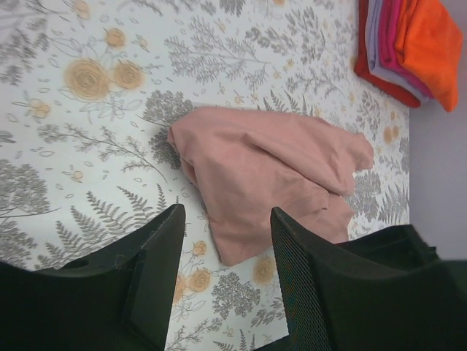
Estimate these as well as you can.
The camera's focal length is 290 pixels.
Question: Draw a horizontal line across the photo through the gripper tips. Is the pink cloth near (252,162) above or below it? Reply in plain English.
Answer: In the photo, the pink cloth near (252,162) is above the gripper tips.

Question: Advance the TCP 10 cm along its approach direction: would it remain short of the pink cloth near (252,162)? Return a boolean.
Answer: True

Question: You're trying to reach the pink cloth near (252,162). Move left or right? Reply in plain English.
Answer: With respect to the fingers, the pink cloth near (252,162) is located on the right.

